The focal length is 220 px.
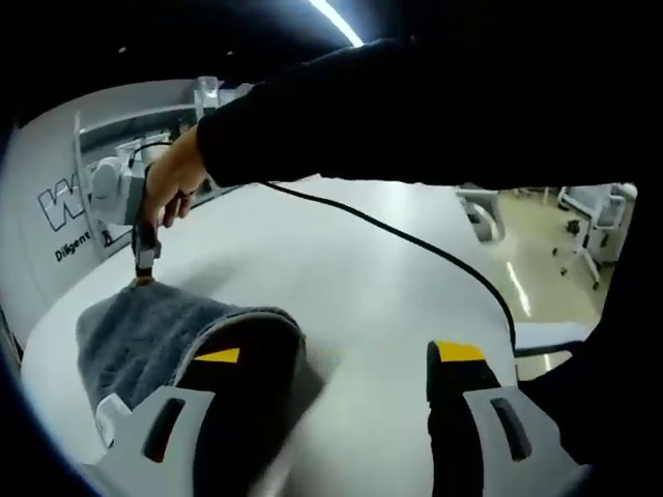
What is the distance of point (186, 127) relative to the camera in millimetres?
2191

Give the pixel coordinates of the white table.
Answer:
[363, 269]

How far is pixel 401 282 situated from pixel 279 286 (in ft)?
0.414

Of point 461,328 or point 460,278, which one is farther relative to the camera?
point 460,278

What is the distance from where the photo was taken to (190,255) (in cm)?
36.9

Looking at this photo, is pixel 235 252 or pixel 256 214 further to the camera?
pixel 256 214

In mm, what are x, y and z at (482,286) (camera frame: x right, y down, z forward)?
(134, 35, 166)

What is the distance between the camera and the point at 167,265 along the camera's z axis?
0.344 m

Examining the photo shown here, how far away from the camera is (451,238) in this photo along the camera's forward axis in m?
0.254

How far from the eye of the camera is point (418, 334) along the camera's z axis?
0.460ft

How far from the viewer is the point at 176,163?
16.7cm

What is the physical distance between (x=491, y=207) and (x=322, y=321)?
37.17 inches

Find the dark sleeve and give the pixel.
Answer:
(414,113)

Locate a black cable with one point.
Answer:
[416, 241]

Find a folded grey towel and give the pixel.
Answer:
[136,343]

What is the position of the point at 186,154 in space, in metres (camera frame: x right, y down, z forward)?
(-0.146, -0.091, 0.165)

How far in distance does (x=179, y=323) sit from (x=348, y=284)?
162 millimetres

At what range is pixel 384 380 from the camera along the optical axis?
0.114m

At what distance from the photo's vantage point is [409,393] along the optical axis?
10.1cm

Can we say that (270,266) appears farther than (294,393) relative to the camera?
Yes

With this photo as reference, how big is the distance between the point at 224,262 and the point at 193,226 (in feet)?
1.413
